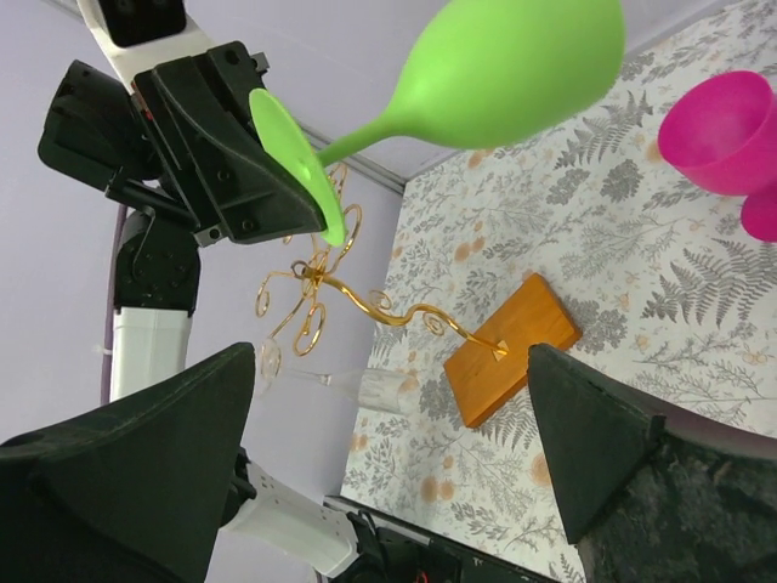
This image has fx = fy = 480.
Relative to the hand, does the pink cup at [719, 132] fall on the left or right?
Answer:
right
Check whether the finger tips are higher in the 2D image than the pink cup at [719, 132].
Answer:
no
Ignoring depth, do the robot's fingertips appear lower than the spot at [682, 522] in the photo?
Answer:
no
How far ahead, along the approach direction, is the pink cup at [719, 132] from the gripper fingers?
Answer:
30.4 centimetres
